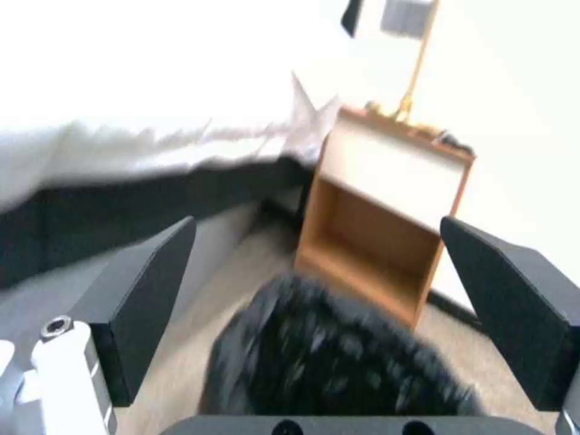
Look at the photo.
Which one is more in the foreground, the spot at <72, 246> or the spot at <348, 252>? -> spot at <72, 246>
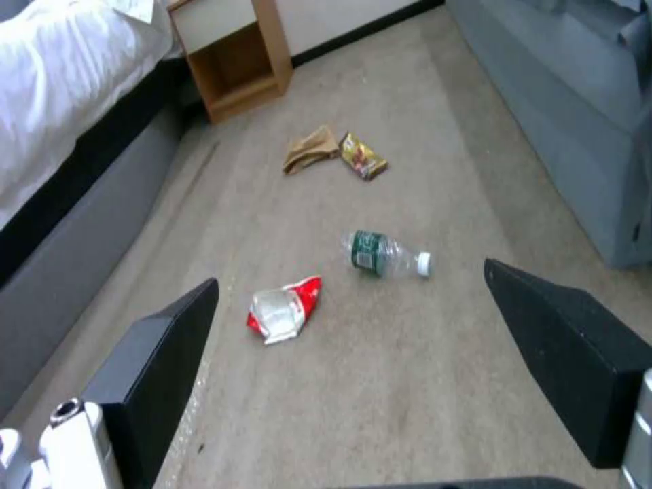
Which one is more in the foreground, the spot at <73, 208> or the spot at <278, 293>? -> spot at <278, 293>
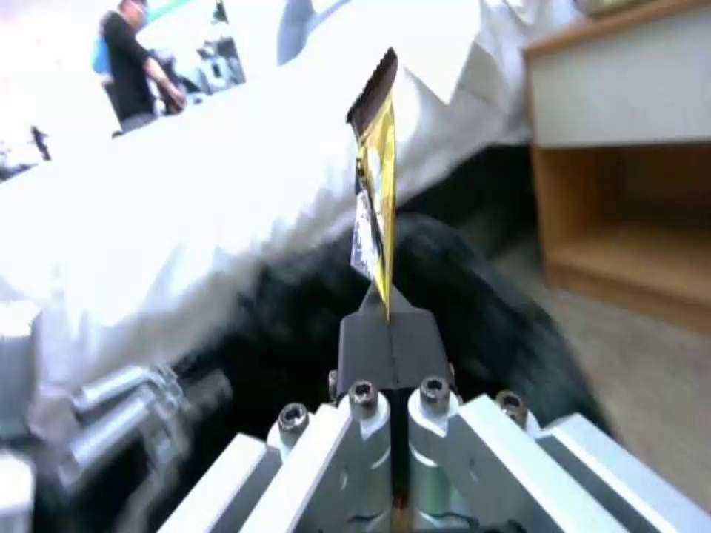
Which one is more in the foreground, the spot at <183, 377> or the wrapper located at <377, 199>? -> wrapper located at <377, 199>
